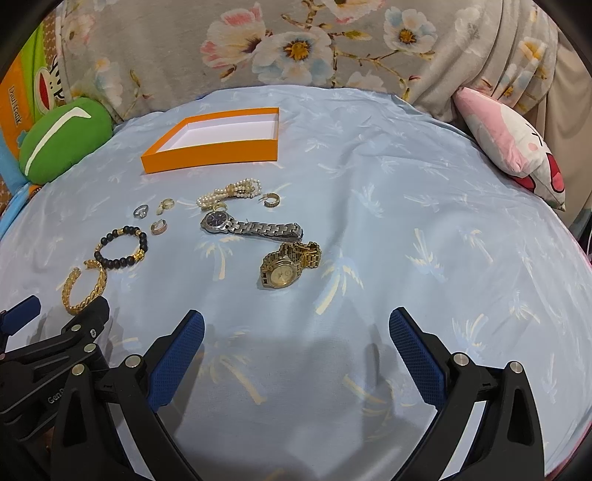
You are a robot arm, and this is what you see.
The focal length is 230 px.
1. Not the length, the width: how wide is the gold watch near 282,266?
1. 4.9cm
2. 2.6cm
2.
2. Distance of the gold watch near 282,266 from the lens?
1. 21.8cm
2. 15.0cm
2.
